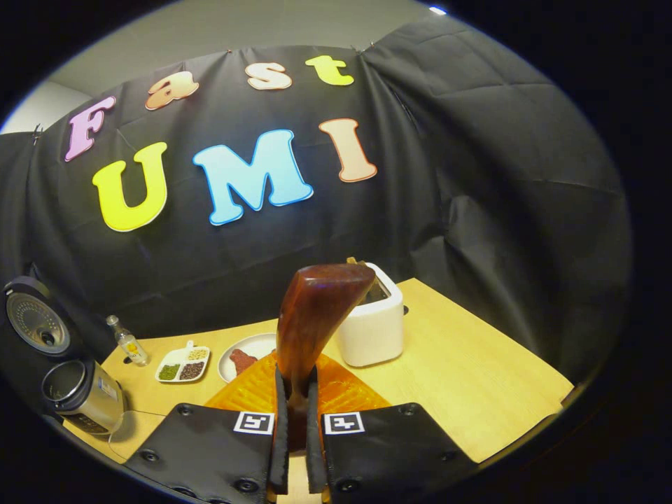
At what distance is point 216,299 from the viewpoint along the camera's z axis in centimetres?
69.6

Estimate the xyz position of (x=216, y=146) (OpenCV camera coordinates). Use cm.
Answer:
(-38.8, -41.5, 60.7)

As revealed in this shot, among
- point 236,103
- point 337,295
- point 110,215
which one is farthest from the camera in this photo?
point 236,103

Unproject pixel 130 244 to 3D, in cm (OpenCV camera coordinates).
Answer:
(-70.6, -3.4, 53.8)

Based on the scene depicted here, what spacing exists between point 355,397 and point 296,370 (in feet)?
0.100

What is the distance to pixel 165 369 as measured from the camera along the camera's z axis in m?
0.391

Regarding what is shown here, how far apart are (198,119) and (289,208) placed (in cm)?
52.9

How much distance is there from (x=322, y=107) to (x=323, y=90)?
0.116 meters

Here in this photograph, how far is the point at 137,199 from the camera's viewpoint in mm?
533

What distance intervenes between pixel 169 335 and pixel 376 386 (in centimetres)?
78.8

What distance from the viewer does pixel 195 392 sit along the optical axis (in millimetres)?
336

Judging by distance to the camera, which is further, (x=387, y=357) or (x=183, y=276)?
(x=183, y=276)

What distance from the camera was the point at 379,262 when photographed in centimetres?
87.6

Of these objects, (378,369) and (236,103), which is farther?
(236,103)

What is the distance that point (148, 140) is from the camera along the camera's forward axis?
0.503 metres

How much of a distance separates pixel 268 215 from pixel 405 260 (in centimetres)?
56.8

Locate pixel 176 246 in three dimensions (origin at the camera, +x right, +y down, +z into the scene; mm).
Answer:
(-529, -25, 617)

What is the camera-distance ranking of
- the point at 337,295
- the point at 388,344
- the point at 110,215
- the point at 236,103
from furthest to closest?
the point at 236,103 → the point at 110,215 → the point at 388,344 → the point at 337,295

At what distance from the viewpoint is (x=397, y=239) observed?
0.872 metres

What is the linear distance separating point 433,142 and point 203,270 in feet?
3.388

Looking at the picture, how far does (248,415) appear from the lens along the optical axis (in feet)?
0.180

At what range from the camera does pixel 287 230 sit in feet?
2.447

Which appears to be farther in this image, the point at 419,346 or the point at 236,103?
the point at 236,103
